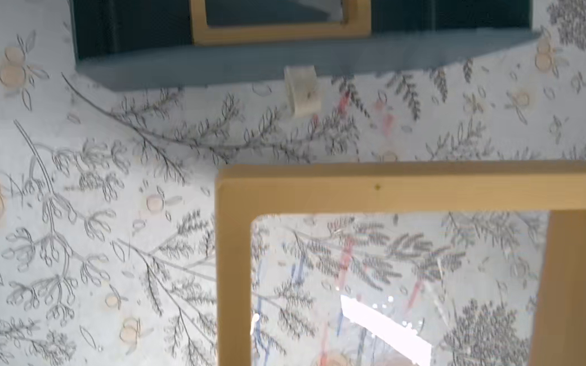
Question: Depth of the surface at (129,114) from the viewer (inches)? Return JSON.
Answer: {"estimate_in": 7.4}

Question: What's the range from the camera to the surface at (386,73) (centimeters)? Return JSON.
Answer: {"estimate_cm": 22.3}

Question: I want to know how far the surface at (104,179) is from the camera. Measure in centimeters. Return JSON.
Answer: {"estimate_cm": 18.6}

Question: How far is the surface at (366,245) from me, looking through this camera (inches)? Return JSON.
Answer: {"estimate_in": 8.9}

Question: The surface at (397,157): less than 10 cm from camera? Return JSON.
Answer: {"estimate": false}

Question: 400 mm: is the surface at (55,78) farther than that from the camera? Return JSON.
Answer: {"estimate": false}

